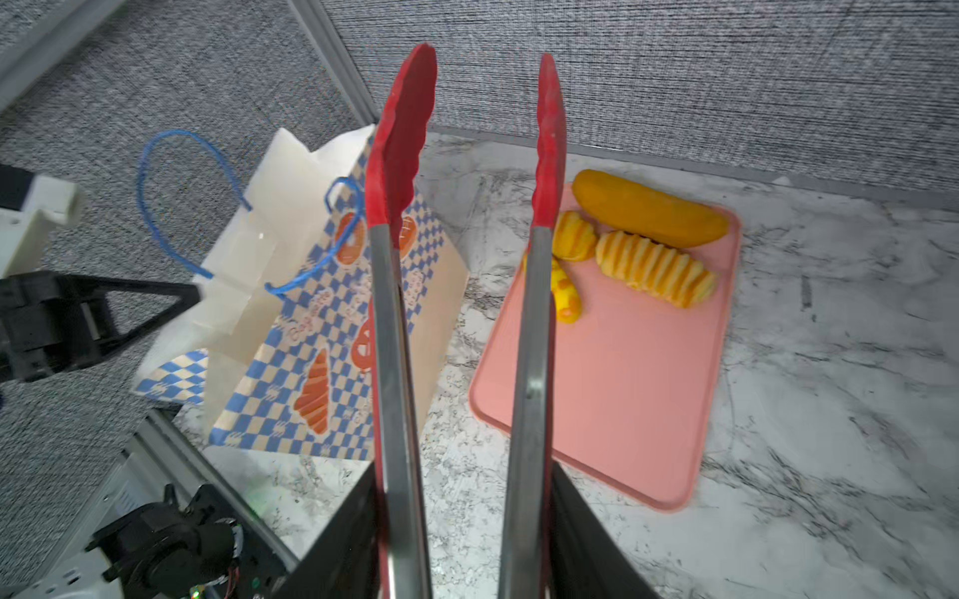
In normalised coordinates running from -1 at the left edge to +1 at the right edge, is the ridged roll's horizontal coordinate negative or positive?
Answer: Positive.
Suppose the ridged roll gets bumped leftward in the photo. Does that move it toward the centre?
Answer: Yes.
